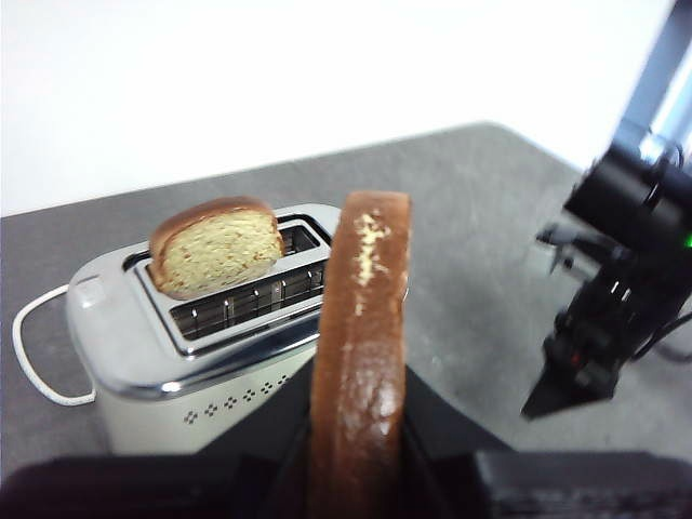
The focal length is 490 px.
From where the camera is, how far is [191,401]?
12.83 inches

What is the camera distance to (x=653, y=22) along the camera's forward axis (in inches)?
50.16

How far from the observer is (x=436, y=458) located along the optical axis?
7.4cm

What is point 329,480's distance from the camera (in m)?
0.085

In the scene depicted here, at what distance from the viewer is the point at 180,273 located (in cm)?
38.0

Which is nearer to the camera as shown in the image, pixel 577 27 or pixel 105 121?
pixel 105 121

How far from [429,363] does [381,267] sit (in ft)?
1.690

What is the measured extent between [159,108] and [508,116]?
31.77 inches

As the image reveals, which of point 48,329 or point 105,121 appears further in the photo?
point 105,121

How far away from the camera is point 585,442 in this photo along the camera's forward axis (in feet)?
1.740

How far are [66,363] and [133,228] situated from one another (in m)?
0.240

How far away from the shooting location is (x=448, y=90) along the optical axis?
1.008 meters

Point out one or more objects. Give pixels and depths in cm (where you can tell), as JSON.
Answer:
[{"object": "toaster", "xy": [185, 357], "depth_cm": 32.6}, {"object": "bread", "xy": [361, 324], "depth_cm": 9.0}, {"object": "white cord", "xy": [21, 350]}]

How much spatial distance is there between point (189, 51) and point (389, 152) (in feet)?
1.472

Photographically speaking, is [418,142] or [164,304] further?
[418,142]

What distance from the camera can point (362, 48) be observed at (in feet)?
2.742

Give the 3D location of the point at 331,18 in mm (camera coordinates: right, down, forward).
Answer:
(-36, -379, 775)

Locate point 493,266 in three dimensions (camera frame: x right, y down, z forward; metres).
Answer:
(0.216, 0.010, 0.761)
